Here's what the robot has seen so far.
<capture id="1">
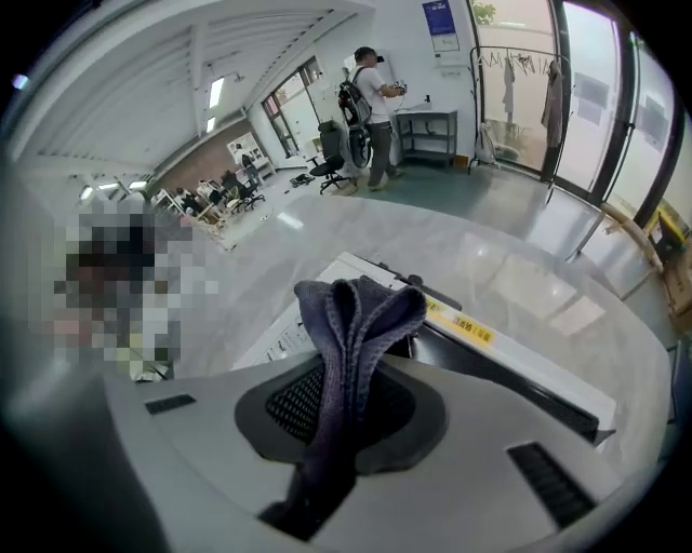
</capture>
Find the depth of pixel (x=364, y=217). roughly 0.36 meters
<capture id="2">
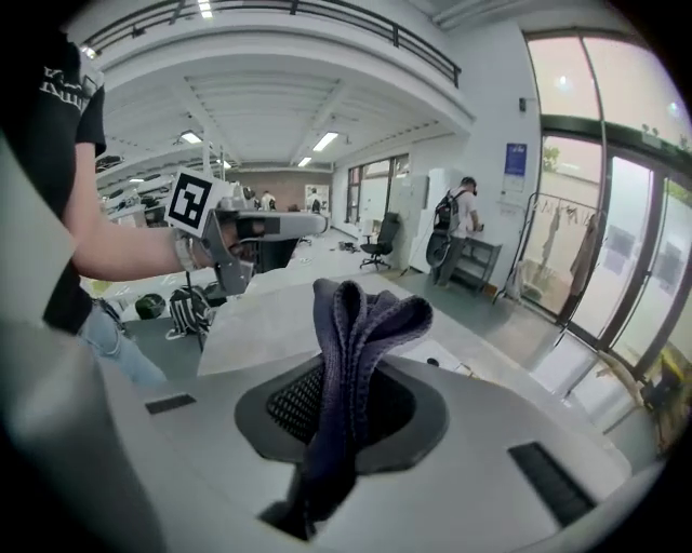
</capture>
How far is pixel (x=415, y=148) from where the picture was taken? roughly 2.68 meters
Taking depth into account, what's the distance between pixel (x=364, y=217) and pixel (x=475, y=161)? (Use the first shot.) roughly 2.50 meters
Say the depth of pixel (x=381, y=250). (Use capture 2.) roughly 3.13 meters
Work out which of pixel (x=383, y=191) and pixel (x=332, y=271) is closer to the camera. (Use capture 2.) pixel (x=332, y=271)
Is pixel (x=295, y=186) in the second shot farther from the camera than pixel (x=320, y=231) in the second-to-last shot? yep
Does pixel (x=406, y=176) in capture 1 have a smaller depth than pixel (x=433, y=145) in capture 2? yep
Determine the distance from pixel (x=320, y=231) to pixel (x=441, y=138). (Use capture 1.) roughly 2.20 meters
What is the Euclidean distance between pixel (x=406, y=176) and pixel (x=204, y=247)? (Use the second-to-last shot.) roughly 3.09 meters
